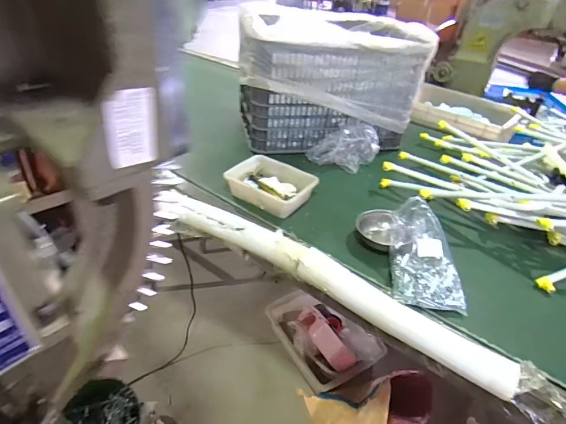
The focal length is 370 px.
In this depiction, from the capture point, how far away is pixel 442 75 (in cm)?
194.8

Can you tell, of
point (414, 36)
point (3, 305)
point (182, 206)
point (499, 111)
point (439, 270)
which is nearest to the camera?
point (3, 305)

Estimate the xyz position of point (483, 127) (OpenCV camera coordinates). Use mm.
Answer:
(868, -365, 1595)

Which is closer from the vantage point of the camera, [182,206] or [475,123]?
[182,206]

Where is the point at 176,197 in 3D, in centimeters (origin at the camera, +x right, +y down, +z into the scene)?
(-30.3, -4.3, 105.0)

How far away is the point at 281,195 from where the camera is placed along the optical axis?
42.51 inches

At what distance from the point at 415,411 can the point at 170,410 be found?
0.92m

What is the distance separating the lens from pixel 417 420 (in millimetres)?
1206

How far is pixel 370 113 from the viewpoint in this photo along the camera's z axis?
1299 millimetres

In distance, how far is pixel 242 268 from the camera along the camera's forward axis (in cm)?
223.7

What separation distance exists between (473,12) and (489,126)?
682mm

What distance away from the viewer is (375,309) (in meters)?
0.83

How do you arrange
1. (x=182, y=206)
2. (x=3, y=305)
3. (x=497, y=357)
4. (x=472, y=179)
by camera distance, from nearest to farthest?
(x=3, y=305), (x=497, y=357), (x=182, y=206), (x=472, y=179)

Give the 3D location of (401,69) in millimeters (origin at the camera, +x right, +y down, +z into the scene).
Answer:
(393, -473, 1219)

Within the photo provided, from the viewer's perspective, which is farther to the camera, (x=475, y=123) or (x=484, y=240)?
(x=475, y=123)

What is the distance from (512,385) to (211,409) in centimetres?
119.7

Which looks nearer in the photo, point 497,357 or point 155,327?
point 497,357

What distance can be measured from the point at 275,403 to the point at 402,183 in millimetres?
1030

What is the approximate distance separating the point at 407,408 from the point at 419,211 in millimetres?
734

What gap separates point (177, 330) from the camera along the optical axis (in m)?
1.62

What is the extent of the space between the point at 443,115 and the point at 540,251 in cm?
82.7

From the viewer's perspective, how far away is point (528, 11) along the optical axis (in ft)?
5.38

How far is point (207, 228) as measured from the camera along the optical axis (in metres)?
0.99
